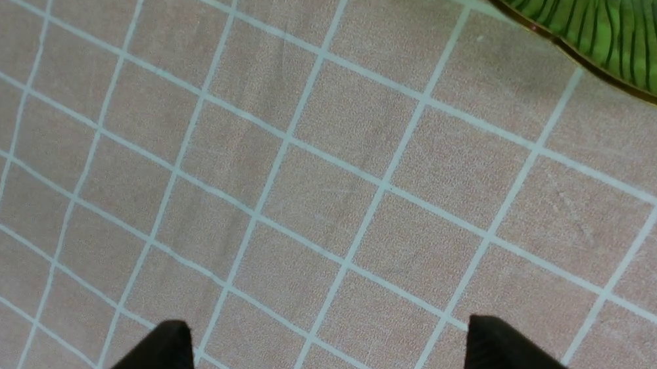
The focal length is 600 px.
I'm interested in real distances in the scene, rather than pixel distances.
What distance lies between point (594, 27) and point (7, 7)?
0.916ft

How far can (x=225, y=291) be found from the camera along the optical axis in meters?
0.28

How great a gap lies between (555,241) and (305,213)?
0.11 meters

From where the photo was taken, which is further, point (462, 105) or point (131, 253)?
point (131, 253)

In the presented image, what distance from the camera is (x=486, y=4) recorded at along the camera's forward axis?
0.24 metres

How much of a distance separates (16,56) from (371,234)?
0.685ft

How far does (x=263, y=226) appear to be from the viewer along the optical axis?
10.87 inches

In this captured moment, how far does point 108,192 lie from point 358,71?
0.466ft

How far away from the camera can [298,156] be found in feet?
0.89

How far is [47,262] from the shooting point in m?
0.32

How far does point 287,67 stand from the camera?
26.7cm

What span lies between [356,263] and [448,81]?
8.8 cm

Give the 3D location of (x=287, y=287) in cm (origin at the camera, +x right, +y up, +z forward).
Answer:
(-1.9, -4.8, 27.4)

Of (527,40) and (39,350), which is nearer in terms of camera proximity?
(527,40)

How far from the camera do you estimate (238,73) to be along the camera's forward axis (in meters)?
0.27

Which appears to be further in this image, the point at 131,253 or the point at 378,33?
the point at 131,253

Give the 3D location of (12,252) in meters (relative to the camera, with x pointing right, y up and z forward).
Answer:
(-0.175, -0.038, 0.325)

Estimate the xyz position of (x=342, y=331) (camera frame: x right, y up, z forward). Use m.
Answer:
(0.007, -0.067, 0.268)

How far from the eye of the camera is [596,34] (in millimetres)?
208

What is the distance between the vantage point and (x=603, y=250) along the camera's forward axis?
0.24 meters

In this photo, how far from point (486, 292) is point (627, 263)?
5.3 cm
